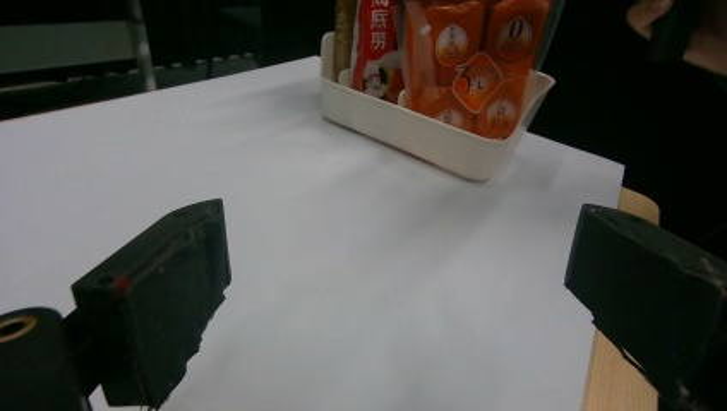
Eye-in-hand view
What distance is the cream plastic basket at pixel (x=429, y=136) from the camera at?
Around 369 mm.
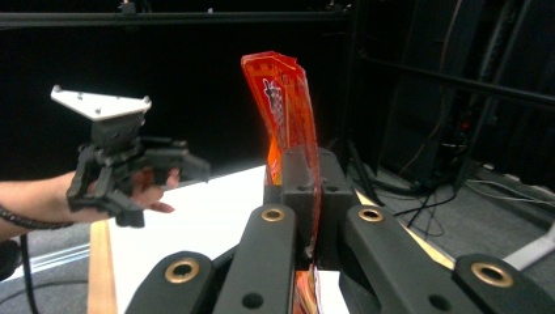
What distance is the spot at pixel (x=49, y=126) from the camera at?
Around 1051 mm.
